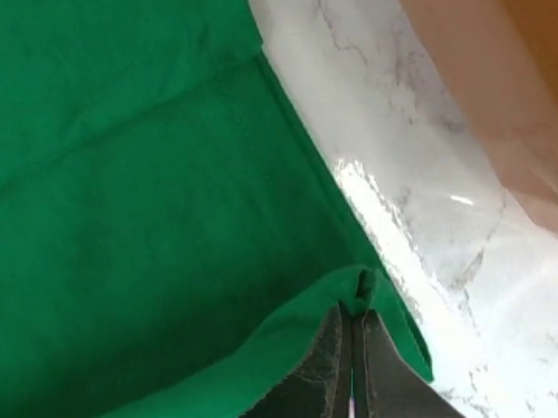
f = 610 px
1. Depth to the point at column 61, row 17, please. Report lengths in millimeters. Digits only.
194
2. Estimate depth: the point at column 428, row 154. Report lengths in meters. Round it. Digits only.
0.20
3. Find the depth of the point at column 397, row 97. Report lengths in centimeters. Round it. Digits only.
20
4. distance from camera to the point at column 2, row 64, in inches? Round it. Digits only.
8
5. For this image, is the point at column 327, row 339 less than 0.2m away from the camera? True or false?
True.
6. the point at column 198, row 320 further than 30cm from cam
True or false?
False.
